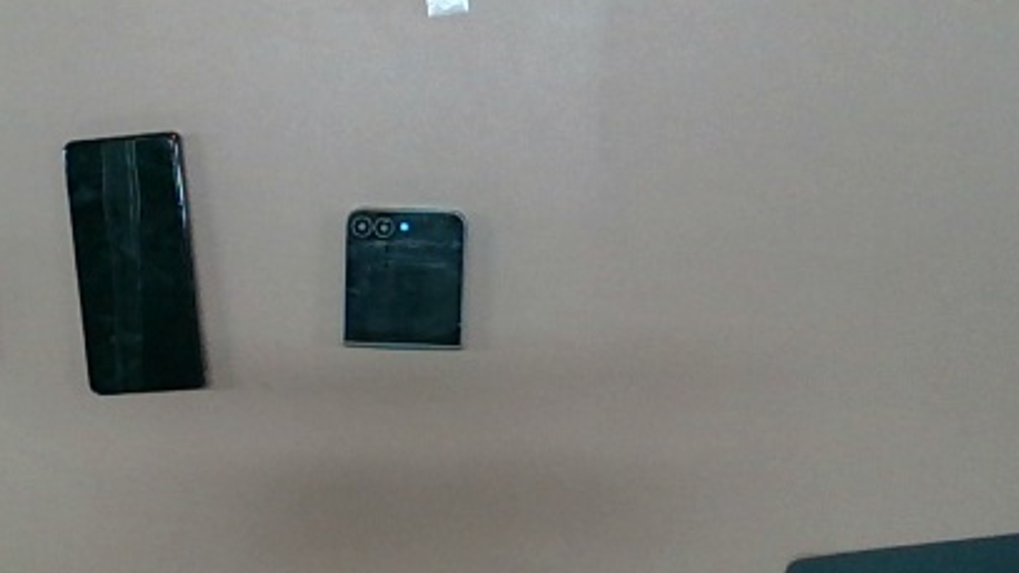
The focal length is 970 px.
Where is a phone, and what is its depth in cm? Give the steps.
Location: (126, 181)
Endpoints: (122, 139), (147, 390)
Apparent size = √((147 − 122)² + (390 − 139)²) = 252 px
Actual size ≈ 15.4 cm
Depth = focal length × actual size ÷ apparent size = 970 × 15.4 ÷ 252 = 59.3 cm
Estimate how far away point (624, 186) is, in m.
0.577
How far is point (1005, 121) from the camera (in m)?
0.562
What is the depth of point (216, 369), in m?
0.602
